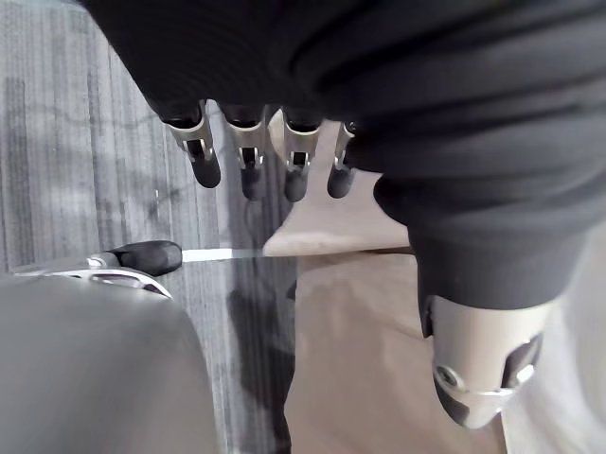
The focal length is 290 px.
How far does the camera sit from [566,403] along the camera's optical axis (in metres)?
0.189

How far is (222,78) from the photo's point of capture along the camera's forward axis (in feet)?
0.228

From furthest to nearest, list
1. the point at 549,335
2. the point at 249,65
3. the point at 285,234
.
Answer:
the point at 285,234, the point at 549,335, the point at 249,65

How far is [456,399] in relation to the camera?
0.265 feet

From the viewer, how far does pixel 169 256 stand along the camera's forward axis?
56.8cm

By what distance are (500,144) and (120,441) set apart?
16.7 centimetres

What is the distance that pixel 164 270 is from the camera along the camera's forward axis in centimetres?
56.2

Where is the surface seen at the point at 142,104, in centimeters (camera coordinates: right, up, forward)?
(-33.0, 25.8, 56.4)

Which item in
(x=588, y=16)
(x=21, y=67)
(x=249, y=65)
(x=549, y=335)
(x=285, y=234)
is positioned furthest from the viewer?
(x=21, y=67)

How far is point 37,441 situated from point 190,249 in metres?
0.520

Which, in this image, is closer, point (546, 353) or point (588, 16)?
point (588, 16)

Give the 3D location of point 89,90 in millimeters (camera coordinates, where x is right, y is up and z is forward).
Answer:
(-413, 272, 534)

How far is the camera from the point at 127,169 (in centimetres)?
55.2

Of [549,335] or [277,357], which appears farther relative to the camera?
[277,357]

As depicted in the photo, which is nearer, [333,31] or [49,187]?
[333,31]

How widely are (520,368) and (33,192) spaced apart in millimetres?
696

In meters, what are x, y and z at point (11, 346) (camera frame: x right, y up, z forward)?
(-0.131, -0.049, 0.124)

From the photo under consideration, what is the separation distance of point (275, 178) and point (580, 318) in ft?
1.873

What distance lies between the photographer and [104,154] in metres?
0.540

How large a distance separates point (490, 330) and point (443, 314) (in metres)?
0.010

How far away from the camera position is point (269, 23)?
49 millimetres

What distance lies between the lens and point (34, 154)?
1.647ft

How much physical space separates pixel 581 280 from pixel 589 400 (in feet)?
0.246
